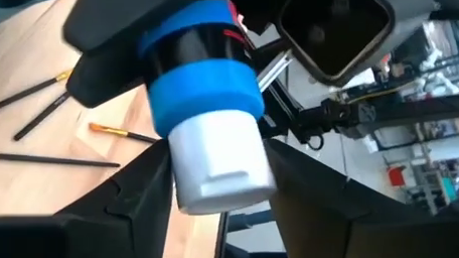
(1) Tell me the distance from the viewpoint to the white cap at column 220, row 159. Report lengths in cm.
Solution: Maybe 8.7 cm.
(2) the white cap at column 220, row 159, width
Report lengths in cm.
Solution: It's about 2.6 cm across.
